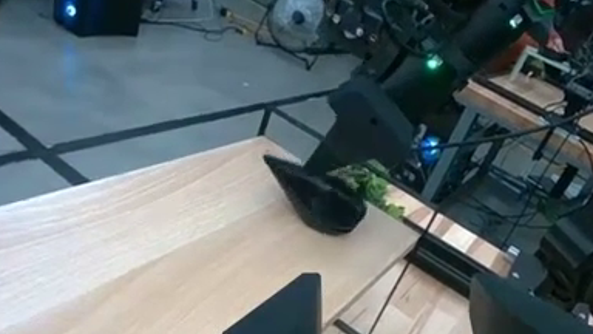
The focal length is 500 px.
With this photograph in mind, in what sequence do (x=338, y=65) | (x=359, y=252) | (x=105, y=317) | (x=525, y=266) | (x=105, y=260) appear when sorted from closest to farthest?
(x=105, y=317), (x=105, y=260), (x=359, y=252), (x=525, y=266), (x=338, y=65)

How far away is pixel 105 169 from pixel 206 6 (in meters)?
2.746

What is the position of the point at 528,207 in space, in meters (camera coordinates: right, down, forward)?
(1.293, 0.223, 2.649)

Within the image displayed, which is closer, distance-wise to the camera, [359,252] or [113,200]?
[113,200]

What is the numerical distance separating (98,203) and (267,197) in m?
0.134

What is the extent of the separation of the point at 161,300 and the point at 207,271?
41 mm

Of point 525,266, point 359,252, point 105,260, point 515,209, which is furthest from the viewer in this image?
point 515,209

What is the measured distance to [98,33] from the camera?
11.169ft

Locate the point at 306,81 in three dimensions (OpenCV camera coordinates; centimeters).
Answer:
(8.9, -64.7, 391.3)

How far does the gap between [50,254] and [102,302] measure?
0.047 meters

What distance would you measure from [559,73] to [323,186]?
81.31 inches

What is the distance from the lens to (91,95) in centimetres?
267.5

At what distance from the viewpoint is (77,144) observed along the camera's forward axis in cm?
224.9

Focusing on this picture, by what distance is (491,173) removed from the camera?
2884 mm

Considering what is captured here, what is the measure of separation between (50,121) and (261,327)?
8.255ft

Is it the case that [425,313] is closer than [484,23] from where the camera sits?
No

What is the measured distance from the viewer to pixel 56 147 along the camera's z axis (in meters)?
2.179

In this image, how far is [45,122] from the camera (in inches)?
91.57

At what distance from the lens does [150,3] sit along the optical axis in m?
4.004

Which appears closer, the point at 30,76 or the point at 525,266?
the point at 525,266

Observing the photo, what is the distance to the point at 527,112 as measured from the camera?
5.859ft

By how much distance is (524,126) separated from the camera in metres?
1.739

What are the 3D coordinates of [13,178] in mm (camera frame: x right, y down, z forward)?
(-1022, 48, 1942)
